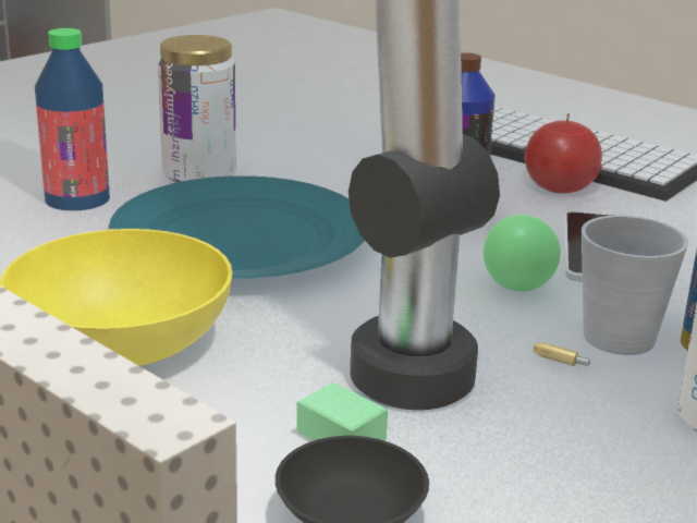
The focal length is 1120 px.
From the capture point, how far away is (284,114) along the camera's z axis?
141.5 centimetres

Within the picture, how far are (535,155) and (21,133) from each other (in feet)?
1.97

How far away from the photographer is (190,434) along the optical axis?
0.746 ft

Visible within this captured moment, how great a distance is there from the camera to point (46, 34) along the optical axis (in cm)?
229.8

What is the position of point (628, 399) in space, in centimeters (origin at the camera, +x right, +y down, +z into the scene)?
(20.6, 10.1, 82.3)

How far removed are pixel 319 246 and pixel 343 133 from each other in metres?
0.35

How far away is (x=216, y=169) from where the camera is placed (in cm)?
117.7

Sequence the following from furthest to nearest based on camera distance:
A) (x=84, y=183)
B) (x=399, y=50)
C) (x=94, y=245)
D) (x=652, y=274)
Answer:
(x=84, y=183), (x=94, y=245), (x=652, y=274), (x=399, y=50)

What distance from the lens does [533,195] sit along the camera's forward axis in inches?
46.79

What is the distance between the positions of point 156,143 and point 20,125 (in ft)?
0.58

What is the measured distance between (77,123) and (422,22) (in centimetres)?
47.8

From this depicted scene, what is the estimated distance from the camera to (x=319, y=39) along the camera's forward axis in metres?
1.77

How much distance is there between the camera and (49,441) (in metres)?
0.25

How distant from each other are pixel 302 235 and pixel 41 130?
27.5 centimetres

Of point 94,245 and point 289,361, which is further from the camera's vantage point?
point 94,245

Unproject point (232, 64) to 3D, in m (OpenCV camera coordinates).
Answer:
(-0.120, -0.203, 1.155)

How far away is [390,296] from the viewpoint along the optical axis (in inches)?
31.13

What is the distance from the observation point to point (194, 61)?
112.5 centimetres

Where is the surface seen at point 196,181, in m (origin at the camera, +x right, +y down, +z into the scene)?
(-0.155, -0.082, 1.140)

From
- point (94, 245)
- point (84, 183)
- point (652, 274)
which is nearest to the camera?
point (652, 274)

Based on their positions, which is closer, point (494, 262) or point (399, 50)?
point (399, 50)

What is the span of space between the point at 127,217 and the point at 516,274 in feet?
1.22

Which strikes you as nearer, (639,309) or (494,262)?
(639,309)
